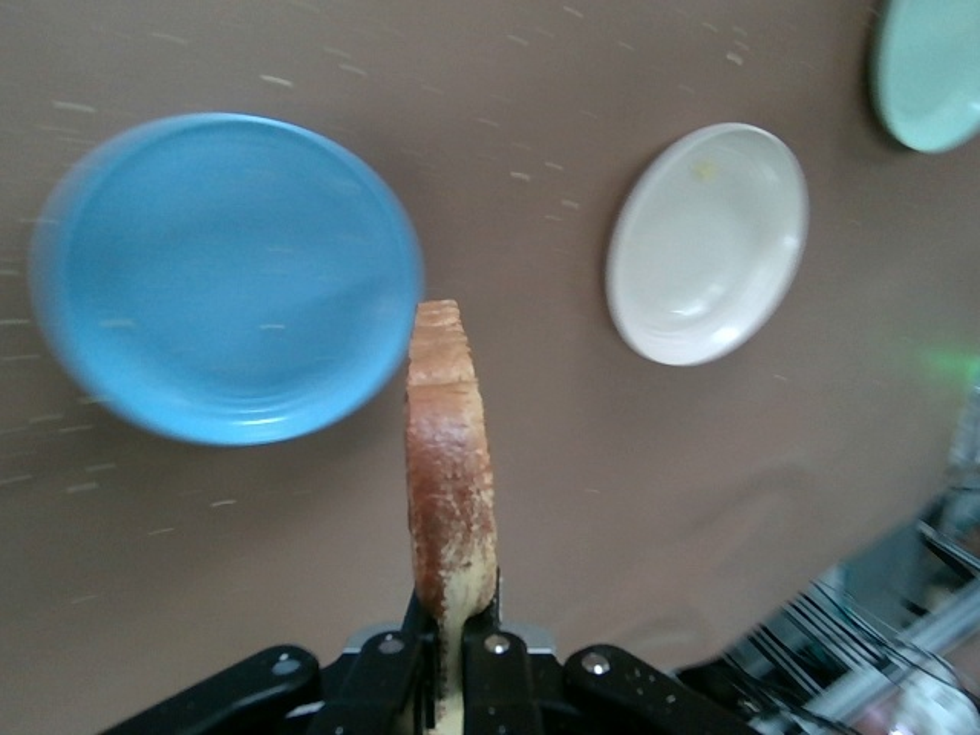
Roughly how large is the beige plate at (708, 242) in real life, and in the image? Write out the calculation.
Actual size ≈ 19.9 cm
Edges: (658, 361), (755, 127)
Size in pixels = √((755 - 658)² + (361 - 127)²) = 253 px
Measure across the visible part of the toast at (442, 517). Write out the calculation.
Actual size ≈ 1.9 cm
Edges: (409, 519), (493, 515)
Size in pixels = √((493 - 409)² + (519 - 515)²) = 84 px
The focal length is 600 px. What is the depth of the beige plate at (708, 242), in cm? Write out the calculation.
Distance from the camera = focal length × actual size / size in pixels = 600 × 19.9 / 253 = 47.2 cm
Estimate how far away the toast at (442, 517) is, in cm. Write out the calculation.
Distance from the camera = focal length × actual size / size in pixels = 600 × 1.9 / 84 = 13.6 cm
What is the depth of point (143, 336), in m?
0.35
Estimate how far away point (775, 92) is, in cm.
47.0
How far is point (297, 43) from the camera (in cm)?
32.5
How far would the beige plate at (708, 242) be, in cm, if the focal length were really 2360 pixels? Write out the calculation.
Distance from the camera = focal length × actual size / size in pixels = 2360 × 19.9 / 253 = 185.6 cm
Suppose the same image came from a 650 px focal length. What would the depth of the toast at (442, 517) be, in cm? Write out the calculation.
Distance from the camera = focal length × actual size / size in pixels = 650 × 1.9 / 84 = 14.7 cm
